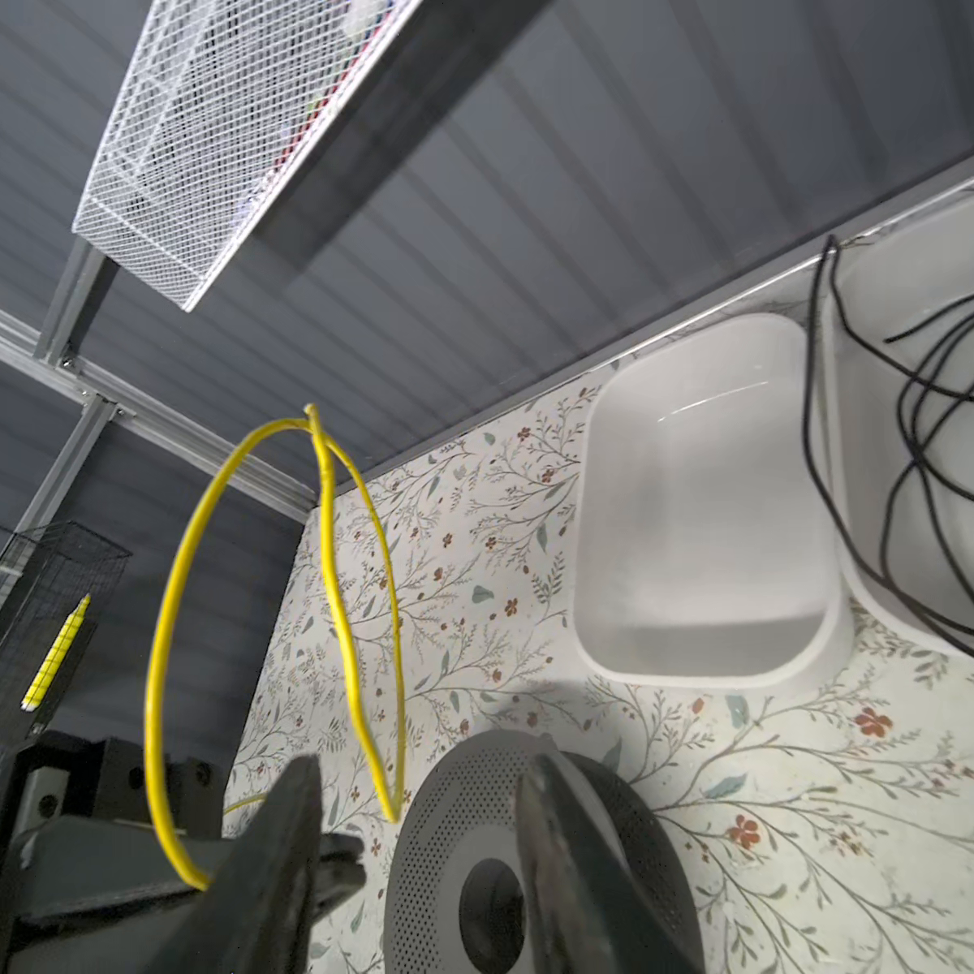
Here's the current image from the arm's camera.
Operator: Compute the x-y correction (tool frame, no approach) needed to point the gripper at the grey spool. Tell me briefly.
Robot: 1 inch to the right and 12 inches down, roughly.
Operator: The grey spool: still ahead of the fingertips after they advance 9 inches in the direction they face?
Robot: No.
